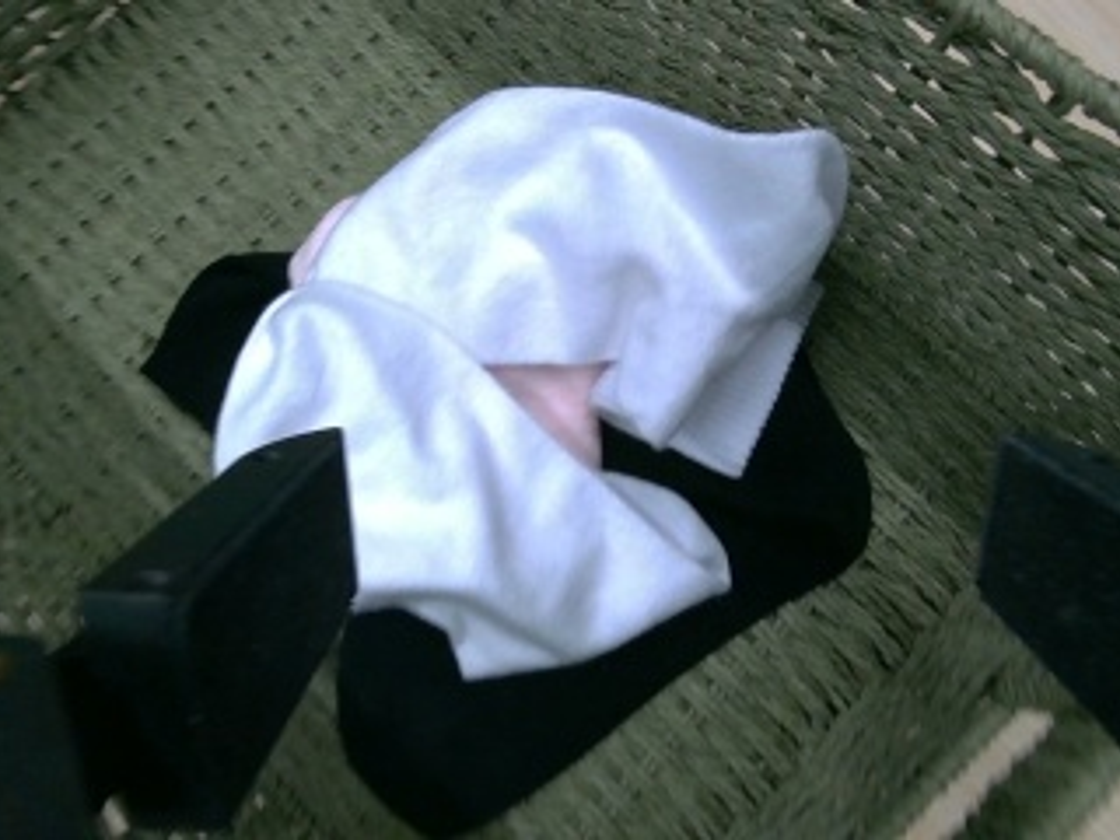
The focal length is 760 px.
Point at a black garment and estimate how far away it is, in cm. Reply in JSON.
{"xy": [456, 743], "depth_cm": 23.0}
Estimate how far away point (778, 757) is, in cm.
23.1
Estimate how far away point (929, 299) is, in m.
0.235
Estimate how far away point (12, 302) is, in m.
0.277
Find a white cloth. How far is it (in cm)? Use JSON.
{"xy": [582, 246], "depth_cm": 21.0}
